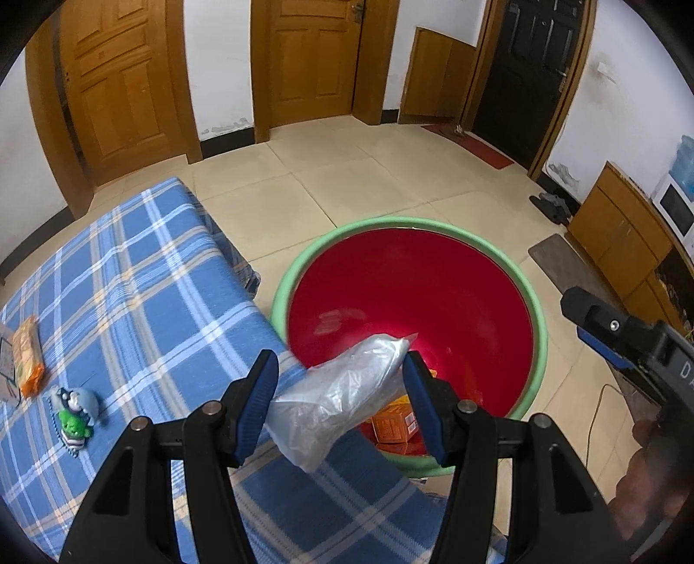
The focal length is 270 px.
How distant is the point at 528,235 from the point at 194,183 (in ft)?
6.014

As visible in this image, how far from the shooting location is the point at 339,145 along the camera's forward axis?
4.994 feet

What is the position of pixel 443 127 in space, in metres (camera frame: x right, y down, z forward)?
(0.899, -1.444, 1.986)

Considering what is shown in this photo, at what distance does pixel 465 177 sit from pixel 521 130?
1049 millimetres

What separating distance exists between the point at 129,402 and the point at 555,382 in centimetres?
112.1

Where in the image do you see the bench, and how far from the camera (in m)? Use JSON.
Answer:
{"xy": [143, 295], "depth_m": 0.172}

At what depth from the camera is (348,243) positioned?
27.2 centimetres

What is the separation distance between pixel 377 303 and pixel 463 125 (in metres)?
2.544

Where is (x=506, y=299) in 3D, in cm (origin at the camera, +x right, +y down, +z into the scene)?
(17.2, 1.3, 24.5)

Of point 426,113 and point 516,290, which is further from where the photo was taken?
point 426,113

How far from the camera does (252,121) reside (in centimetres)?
135.4

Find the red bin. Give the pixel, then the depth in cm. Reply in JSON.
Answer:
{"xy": [412, 278], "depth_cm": 33.6}

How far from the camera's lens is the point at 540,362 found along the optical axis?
0.176m

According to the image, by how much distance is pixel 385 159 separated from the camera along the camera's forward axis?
1462mm

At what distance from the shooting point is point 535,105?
1.391 m

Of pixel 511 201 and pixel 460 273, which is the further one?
pixel 511 201

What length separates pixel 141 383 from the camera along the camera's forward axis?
0.435 feet

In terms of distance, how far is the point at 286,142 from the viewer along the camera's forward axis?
1.510m

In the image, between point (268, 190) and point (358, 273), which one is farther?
point (268, 190)
